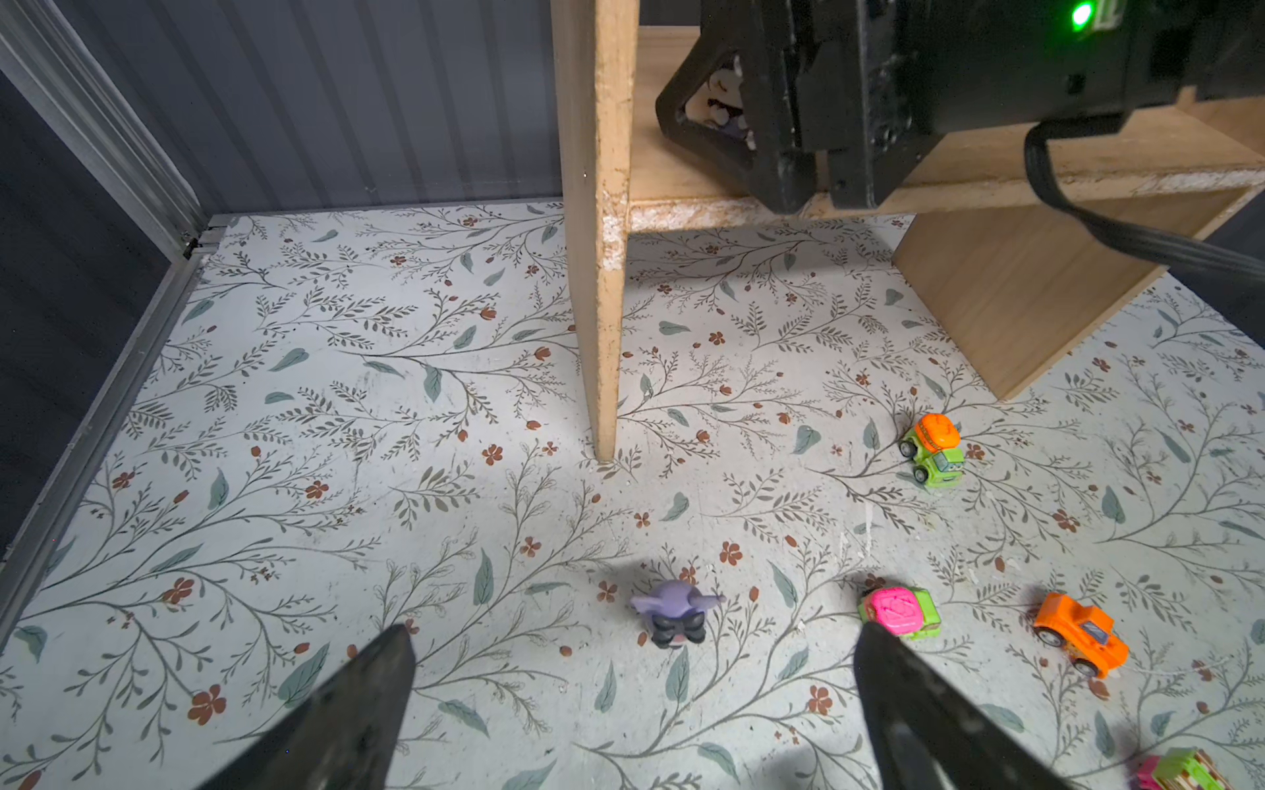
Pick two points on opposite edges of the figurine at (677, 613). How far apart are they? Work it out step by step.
True size ≈ 4.0 cm
Edges: (651, 626), (718, 595)
Apparent size = √((718 - 651)² + (626 - 595)²) = 74 px
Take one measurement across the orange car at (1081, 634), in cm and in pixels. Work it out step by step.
True size ≈ 3.3 cm
Edges: (1068, 651), (1101, 610)
Apparent size = √((1101 - 1068)² + (651 - 610)²) = 53 px
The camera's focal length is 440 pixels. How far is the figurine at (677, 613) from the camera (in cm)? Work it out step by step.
Distance from the camera = focal length · true size / apparent size = 440 · 4.0 / 74 = 23.8 cm
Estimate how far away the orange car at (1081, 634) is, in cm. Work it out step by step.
Distance from the camera = focal length · true size / apparent size = 440 · 3.3 / 53 = 27.4 cm
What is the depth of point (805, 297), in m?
0.486
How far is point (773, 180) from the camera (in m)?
0.160
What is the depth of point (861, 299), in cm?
48.9
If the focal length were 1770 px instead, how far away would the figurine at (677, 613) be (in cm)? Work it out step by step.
Distance from the camera = focal length · true size / apparent size = 1770 · 4.0 / 74 = 95.7 cm
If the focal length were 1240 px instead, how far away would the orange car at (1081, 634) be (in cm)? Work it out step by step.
Distance from the camera = focal length · true size / apparent size = 1240 · 3.3 / 53 = 77.2 cm
